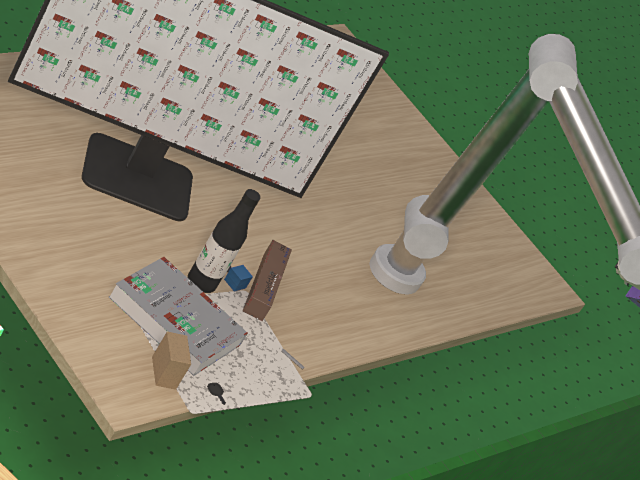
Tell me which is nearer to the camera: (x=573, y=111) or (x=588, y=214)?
(x=573, y=111)

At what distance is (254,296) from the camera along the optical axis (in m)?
3.526

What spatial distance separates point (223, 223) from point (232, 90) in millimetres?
268

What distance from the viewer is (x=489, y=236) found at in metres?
4.107

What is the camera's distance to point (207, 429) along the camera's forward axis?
421.7 centimetres

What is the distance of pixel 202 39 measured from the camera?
348.1 cm

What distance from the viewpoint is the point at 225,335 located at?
3419 mm

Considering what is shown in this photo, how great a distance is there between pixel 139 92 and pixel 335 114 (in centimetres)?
37.2

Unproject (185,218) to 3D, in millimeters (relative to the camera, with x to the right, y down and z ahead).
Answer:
(-260, -42, 3661)

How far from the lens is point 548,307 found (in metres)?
4.015

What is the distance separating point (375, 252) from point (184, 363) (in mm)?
682

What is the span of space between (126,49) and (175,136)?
0.700ft

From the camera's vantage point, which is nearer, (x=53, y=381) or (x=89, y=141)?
(x=89, y=141)

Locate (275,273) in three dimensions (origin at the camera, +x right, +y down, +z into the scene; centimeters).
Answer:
(-8.5, 6.4, 360.4)

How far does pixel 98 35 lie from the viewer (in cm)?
348.2

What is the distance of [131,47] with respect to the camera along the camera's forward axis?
349.6cm

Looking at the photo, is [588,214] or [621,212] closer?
[621,212]
